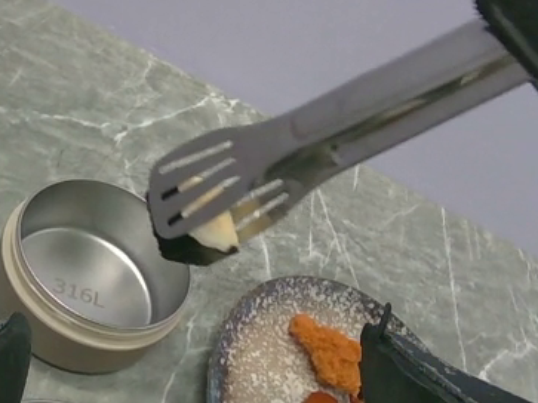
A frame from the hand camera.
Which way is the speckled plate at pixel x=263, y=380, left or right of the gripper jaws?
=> Right, I think.
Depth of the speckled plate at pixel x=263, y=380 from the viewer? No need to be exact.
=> Estimated at 41 cm.
